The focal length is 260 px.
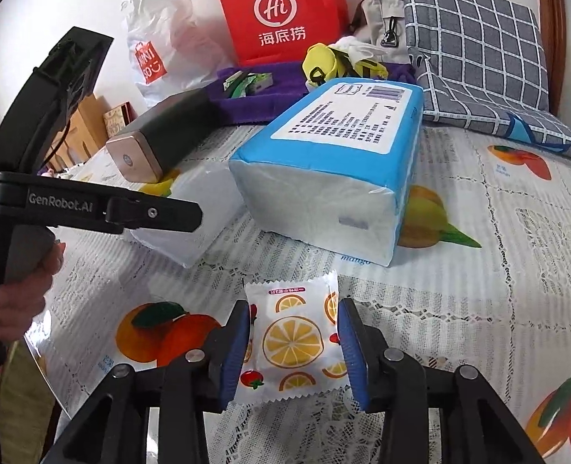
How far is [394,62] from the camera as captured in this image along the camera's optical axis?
1.132 ft

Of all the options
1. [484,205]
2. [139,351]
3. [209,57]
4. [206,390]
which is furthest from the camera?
[209,57]

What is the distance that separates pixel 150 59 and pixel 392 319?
1.993 feet

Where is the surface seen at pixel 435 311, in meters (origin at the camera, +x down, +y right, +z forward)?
(0.040, 0.076, 0.109)

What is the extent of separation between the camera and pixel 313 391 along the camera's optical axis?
99 mm

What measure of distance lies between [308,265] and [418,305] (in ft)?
0.212

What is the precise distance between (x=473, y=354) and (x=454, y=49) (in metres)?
0.401

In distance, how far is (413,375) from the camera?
61 mm

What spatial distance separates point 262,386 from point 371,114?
0.157m

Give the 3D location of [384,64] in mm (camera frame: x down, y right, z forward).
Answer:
(-275, 156, 328)

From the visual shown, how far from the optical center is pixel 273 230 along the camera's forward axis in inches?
6.27

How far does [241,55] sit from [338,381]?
1.901 feet

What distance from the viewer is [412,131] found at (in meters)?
0.126

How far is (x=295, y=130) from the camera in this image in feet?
0.439

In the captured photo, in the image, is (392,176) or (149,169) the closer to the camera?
(392,176)

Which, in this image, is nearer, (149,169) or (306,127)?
(306,127)

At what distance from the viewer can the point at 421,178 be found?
0.177 m

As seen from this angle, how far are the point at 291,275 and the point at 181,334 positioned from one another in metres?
0.073

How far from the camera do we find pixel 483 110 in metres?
0.199

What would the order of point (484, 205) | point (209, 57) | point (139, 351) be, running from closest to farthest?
point (139, 351), point (484, 205), point (209, 57)

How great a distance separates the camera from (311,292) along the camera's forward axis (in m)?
0.129

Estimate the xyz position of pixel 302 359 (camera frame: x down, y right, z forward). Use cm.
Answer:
(5.9, 0.8, 10.8)

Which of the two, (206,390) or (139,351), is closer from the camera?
(206,390)
